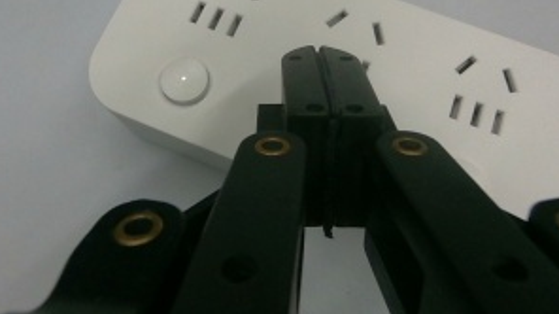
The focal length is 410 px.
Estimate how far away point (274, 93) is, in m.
0.123
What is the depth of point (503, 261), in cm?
5.3
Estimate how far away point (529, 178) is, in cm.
11.6
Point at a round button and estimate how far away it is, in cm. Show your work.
Position in the image: (184, 74)
Endpoints: (161, 82), (208, 82)
Apparent size = 208 - 161 = 47 px
Physical size ≈ 1.4 cm
Depth = focal length · physical size / apparent size = 410 · 1.4 / 47 = 12.2 cm
